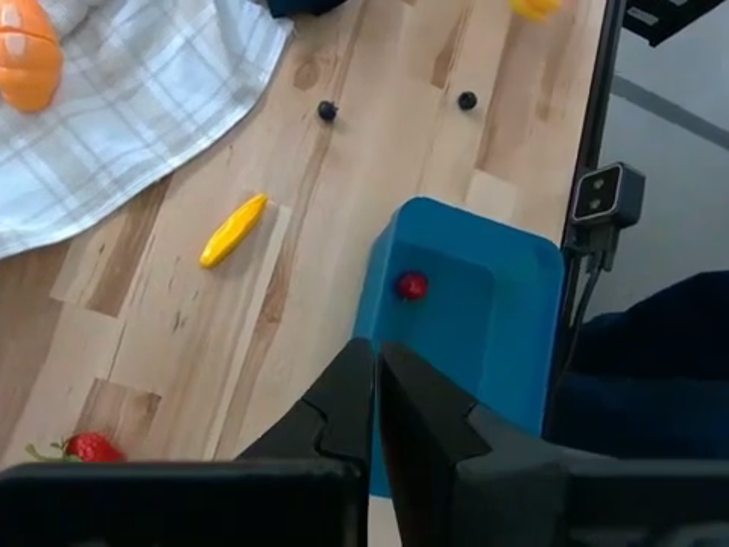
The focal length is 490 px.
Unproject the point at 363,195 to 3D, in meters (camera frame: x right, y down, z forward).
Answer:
(-0.001, -0.061, 0.385)

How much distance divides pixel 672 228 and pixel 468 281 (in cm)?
153.6

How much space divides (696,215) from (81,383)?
1.893m

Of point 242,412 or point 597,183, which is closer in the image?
point 242,412

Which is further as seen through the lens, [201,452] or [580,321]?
[580,321]

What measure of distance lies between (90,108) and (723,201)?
1994 millimetres

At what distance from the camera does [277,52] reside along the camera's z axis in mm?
378

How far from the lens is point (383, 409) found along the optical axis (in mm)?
92

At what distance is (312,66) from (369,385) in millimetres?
360

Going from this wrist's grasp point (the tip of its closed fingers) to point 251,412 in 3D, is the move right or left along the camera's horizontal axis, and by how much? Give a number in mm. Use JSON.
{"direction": "left", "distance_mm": 82}

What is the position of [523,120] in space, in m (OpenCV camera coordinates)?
(0.140, -0.135, 0.444)

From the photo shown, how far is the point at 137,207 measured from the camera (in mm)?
330

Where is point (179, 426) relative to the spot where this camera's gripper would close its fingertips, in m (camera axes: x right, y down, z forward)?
(-0.127, 0.081, 0.209)

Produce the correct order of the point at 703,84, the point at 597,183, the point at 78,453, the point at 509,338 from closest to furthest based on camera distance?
the point at 78,453, the point at 509,338, the point at 597,183, the point at 703,84

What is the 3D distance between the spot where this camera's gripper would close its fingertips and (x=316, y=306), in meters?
0.254

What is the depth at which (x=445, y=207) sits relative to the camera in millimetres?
334

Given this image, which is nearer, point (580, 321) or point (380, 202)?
point (380, 202)

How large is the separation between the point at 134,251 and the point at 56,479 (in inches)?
12.72

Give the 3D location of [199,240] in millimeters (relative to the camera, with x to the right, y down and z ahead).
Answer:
(-116, -23, 341)

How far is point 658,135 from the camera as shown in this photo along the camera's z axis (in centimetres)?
167.8

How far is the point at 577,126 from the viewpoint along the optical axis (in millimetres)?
463

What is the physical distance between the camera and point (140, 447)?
0.309 m

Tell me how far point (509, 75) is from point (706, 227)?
1.595 metres

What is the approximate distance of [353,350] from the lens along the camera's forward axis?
9.9 cm

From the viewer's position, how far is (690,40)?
1.810 meters

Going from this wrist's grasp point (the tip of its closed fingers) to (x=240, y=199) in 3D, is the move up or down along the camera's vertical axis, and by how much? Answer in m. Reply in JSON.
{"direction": "up", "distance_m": 0.074}

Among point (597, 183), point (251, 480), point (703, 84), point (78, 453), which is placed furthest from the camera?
point (703, 84)
